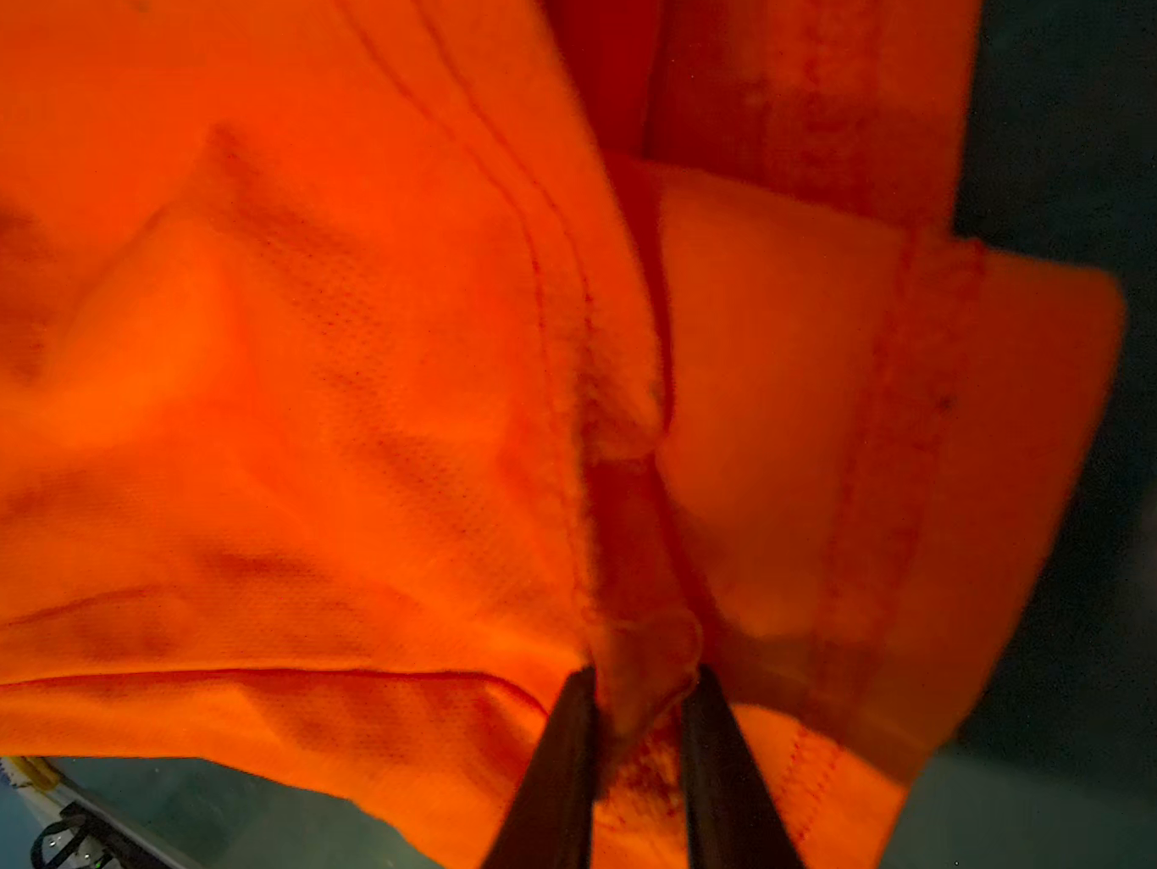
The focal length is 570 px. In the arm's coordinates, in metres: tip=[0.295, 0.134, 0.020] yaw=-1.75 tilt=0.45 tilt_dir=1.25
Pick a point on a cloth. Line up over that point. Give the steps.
Cloth: at (347, 386)
Going straight down, the gripper lands at: (652, 649)
Error right in the image ≈ -0.036 m
Error up in the image ≈ 0.052 m
Image right, in the arm's axes = (cos(yaw), sin(yaw)) = (cos(-1.75), sin(-1.75)) = (-0.178, -0.984)
Image up, in the arm's axes = (-sin(yaw), cos(yaw)) = (0.984, -0.178)
Move = error right × image right + error up × image up = -0.036 × (-0.178, -0.984) + 0.052 × (0.984, -0.178) = (0.058, 0.026) m
Goal = tip + move = (0.295, 0.134) + (0.058, 0.026) = (0.353, 0.160) m
Length of the move = √(0.058² + 0.026²) = 0.064 m
Already lined up (within 0.02 m)? 0.064 ≥ 0.02, so no
